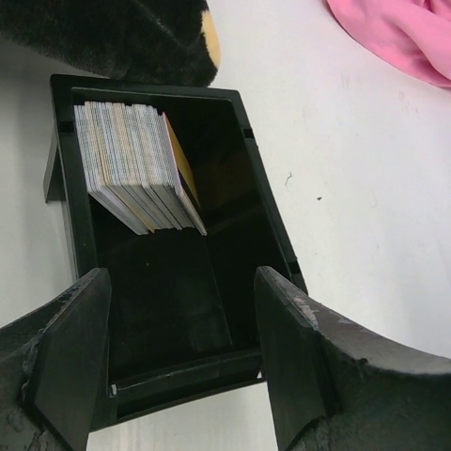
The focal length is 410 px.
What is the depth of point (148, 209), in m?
0.255
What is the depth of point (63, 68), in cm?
31.6
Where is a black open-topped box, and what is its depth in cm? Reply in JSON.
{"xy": [182, 342], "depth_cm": 26.3}
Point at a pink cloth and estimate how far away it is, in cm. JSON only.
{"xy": [431, 37], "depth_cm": 49.3}
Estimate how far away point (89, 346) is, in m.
0.114
